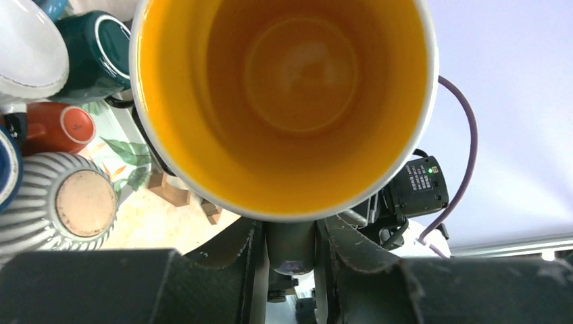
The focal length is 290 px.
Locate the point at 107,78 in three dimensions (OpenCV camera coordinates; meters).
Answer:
(-0.192, -0.087, 0.301)

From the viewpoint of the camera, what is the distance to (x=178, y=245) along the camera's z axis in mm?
491

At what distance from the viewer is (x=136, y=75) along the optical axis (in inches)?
3.10

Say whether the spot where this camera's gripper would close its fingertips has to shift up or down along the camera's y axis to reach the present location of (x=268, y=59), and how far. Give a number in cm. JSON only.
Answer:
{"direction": "up", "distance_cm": 6.9}

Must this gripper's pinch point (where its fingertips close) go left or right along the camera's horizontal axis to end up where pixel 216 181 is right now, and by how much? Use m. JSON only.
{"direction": "left", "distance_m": 0.023}

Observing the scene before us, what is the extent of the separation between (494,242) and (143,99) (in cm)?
103.5

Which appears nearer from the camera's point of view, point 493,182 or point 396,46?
point 396,46

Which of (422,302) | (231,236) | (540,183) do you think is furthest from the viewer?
(540,183)

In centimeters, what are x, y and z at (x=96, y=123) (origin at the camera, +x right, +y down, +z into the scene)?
(-25.1, -5.0, 37.4)

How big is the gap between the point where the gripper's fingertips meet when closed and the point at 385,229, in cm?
22.8

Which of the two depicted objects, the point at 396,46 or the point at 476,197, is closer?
the point at 396,46

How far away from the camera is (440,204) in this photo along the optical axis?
0.289 m

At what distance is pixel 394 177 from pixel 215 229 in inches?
17.19

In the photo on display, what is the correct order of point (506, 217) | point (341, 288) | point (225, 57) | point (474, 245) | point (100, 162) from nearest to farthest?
point (341, 288) < point (225, 57) < point (100, 162) < point (506, 217) < point (474, 245)

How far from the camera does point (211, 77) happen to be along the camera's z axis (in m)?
0.120

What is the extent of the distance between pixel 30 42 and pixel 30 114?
0.271ft

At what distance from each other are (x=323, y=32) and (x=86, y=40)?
269mm

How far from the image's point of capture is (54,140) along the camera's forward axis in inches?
10.45

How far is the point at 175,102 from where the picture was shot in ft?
0.313

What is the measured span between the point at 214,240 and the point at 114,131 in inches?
15.31

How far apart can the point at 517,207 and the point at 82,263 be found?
39.67 inches

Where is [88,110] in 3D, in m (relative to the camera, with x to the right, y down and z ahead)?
(-0.256, -0.065, 0.364)

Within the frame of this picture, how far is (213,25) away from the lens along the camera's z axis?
109 mm

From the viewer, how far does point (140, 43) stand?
0.257ft

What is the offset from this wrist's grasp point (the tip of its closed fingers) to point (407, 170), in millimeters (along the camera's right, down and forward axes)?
(118, -11, 146)

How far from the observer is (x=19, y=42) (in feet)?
0.669
